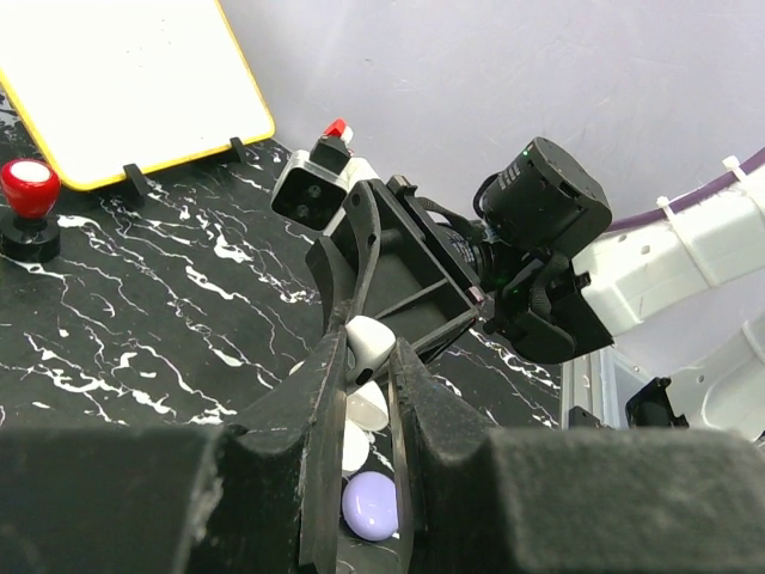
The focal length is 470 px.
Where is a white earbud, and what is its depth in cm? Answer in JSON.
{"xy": [371, 340], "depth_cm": 13.8}
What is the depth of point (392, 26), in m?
0.580
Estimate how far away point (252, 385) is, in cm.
39.0
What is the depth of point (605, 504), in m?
0.031
